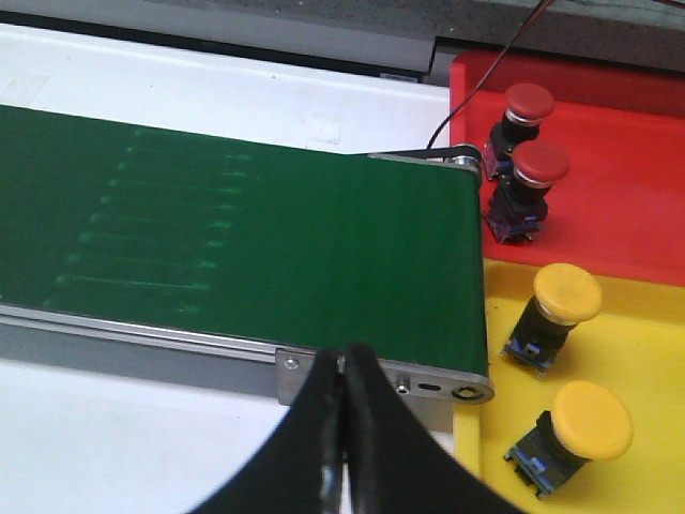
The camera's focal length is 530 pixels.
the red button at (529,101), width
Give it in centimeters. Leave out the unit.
3.4
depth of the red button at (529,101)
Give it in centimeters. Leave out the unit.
39.4
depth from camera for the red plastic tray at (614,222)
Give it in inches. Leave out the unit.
16.9
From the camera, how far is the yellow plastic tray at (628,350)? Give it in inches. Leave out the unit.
14.0
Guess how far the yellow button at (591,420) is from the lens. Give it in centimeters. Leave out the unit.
24.6
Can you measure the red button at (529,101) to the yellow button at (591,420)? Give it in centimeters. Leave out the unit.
24.1
